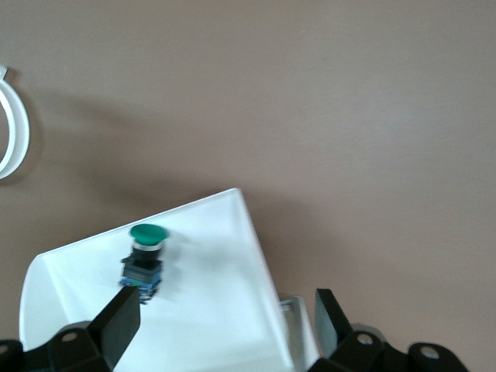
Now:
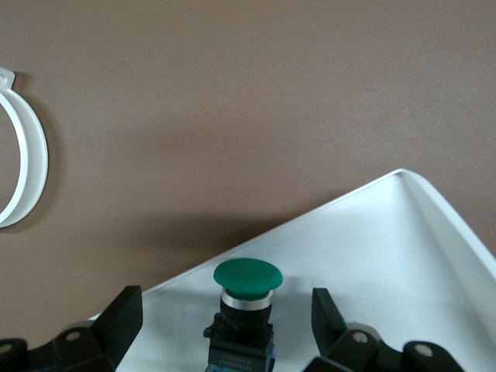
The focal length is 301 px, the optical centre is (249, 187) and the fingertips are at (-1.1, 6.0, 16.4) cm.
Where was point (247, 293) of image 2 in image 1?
[147, 242]
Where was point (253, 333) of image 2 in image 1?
[148, 262]
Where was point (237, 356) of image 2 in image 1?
[138, 273]
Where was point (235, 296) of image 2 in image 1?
[140, 243]
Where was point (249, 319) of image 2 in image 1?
[147, 255]
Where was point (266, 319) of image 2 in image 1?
[157, 256]
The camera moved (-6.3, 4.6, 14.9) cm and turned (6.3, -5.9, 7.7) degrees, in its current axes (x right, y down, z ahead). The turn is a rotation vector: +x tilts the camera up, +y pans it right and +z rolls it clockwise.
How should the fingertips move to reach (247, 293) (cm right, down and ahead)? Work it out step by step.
Same point in image 1: (147, 242)
Lens distortion: small
Corrected for the turn = (147, 242) rotated by (-6.3, 5.9, -7.7) degrees = (188, 286)
Shift in x = 188 - 247 = -59 px
Pixels from centre = 188 - 249 = -61 px
Depth = (focal length · move right - pixels from centre · move ahead) / shift = (301 · (-6.3) - (-61) · 14.9) / (-59) = (-1896.3 - (-908.9)) / (-59) = -987.4 / (-59) = 16.7 cm
Right of the camera = (x - centre x) · depth / focal length = (247 - 249) · 16.7 / 301 = -0.1 cm
Down from the camera = (y - centre y) · depth / focal length = (293 - 187) · 16.7 / 301 = 5.9 cm
Offset = (right, down, depth) - fingertips = (-0.1, 5.9, 16.7) - (-1.1, 6.0, 16.4) = (1.0, -0.1, 0.3) cm
Between the fingers? yes
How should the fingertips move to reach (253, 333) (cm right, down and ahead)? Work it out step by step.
Same point in image 1: (148, 262)
Lens distortion: small
Corrected for the turn = (148, 262) rotated by (-6.3, 5.9, -7.7) degrees = (192, 307)
Shift in x = 192 - 253 = -61 px
Pixels from centre = 192 - 249 = -57 px
Depth = (focal length · move right - pixels from centre · move ahead) / shift = (301 · (-6.3) - (-57) · 14.9) / (-61) = (-1896.3 - (-849.3)) / (-61) = -1047 / (-61) = 17.2 cm
Right of the camera = (x - centre x) · depth / focal length = (253 - 249) · 17.2 / 301 = 0.2 cm
Down from the camera = (y - centre y) · depth / focal length = (333 - 187) · 17.2 / 301 = 8.3 cm
Offset = (right, down, depth) - fingertips = (0.2, 8.3, 17.2) - (-1.1, 6.0, 16.4) = (1.3, 2.3, 0.8) cm
Between the fingers? no
